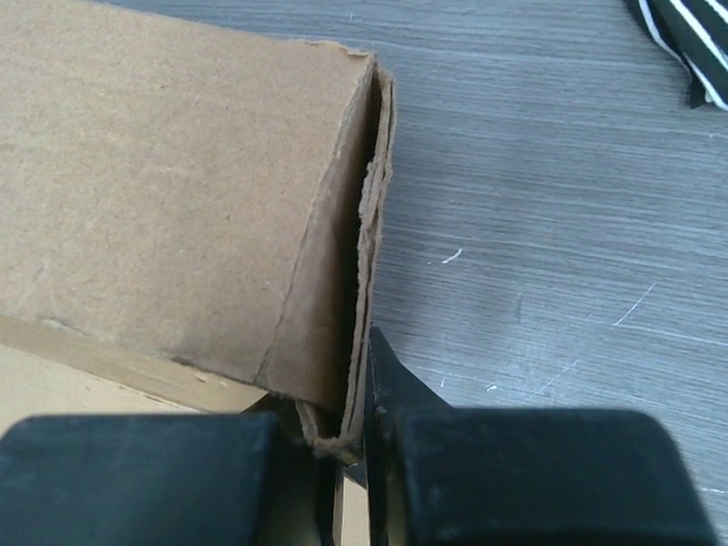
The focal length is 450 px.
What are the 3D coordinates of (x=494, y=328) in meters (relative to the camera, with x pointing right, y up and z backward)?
(0.072, -0.026, -0.235)

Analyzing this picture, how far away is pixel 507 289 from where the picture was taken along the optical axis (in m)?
0.23

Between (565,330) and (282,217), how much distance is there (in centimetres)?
20.1

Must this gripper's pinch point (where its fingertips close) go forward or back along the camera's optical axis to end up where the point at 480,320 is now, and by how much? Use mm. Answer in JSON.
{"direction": "forward", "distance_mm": 87}

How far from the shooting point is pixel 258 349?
2.57 inches

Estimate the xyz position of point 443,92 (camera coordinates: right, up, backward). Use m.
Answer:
(0.045, 0.099, -0.237)

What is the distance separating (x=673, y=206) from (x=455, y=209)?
4.13 inches

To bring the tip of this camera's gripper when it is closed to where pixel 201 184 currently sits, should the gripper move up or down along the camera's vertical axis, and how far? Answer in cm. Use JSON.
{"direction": "up", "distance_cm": 3.3}

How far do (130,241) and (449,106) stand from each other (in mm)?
207

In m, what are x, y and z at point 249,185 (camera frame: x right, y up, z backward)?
(-0.017, 0.015, -0.071)

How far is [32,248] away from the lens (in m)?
0.07

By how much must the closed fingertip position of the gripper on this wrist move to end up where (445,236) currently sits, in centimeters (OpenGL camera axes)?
(4.9, 4.0, -9.0)

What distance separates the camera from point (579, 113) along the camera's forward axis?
0.22m

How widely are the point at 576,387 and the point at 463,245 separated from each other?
0.09 metres

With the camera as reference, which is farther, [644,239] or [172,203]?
[644,239]

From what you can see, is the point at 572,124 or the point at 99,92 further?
the point at 572,124

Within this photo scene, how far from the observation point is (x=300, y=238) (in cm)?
6.9

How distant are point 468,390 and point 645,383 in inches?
3.42

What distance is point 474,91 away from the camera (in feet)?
0.77

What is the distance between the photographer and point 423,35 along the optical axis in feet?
0.78

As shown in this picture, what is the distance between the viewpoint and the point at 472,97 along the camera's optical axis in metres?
0.23

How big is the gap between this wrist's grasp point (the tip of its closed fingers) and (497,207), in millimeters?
125

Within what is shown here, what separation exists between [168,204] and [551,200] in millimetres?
205

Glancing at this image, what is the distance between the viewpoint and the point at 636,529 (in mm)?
29
